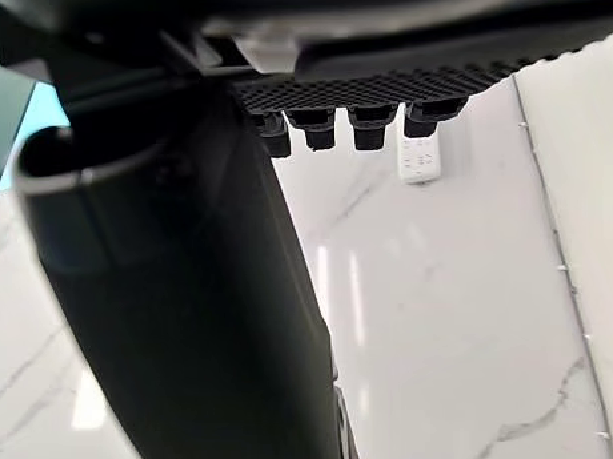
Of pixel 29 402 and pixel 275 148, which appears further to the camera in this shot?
pixel 29 402

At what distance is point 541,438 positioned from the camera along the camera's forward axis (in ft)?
1.650

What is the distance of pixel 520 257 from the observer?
59.3 centimetres

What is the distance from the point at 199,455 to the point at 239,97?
2.19 inches

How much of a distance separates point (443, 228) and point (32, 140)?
2.187 ft

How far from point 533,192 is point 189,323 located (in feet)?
2.238

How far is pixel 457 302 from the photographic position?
608 millimetres

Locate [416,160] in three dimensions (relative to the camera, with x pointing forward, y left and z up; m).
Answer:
(0.711, -0.195, 0.123)

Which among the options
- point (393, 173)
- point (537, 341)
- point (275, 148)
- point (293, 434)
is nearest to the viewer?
point (293, 434)

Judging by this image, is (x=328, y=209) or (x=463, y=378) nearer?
(x=463, y=378)

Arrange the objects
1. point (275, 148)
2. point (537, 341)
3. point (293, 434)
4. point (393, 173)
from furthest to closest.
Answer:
point (393, 173), point (537, 341), point (275, 148), point (293, 434)

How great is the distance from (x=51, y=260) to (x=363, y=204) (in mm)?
715

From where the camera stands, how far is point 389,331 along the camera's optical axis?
2.089 ft

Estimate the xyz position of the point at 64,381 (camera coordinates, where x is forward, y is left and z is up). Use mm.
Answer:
(926, 526, -331)

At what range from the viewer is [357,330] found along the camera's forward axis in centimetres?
66.1

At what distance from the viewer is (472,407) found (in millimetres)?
548

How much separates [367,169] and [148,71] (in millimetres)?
742

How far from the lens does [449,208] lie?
67.2 cm

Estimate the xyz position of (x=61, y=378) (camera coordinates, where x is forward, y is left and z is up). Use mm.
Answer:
(934, 536, -328)

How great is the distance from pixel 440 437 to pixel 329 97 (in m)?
0.596

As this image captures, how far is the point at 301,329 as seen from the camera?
0.068 metres

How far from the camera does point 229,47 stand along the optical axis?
0.181 ft

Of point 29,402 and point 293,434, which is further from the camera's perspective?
point 29,402
